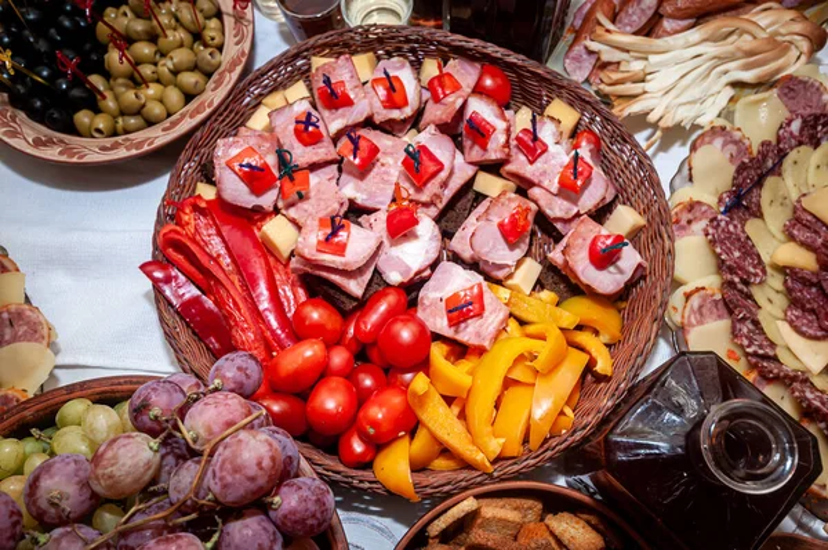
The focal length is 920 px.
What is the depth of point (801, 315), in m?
0.703
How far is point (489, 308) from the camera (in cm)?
71.5
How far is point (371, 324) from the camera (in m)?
0.720
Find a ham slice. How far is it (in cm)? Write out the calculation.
Position in the image: (589, 272)
Edge pixels: (558, 243), (635, 279)
Apparent size = √((635 − 558)² + (279 − 243)²) = 85 px
Physical size ≈ 6.7 cm
Distance = focal length × physical size ÷ apparent size = 920 × 6.7 ÷ 85 = 72.5 cm
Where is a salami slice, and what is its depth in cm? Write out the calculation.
Position in the image: (736, 249)
Edge pixels: (712, 219), (761, 281)
Apparent size = √((761 − 712)² + (281 − 219)²) = 79 px
Physical size ≈ 6.1 cm
Distance = focal length × physical size ÷ apparent size = 920 × 6.1 ÷ 79 = 71.0 cm
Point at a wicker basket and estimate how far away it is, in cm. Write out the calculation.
Position in the image: (526, 93)
Edge pixels: (220, 109), (658, 321)
Apparent size = √((658 − 220)² + (321 − 109)²) = 487 px
Physical size ≈ 40.1 cm
Distance = focal length × physical size ÷ apparent size = 920 × 40.1 ÷ 487 = 75.8 cm
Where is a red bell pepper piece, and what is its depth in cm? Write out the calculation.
Position in the image: (191, 306)
Edge pixels: (149, 261), (232, 350)
Apparent size = √((232 − 149)² + (350 − 261)²) = 122 px
Physical size ≈ 9.6 cm
Distance = focal length × physical size ÷ apparent size = 920 × 9.6 ÷ 122 = 72.4 cm
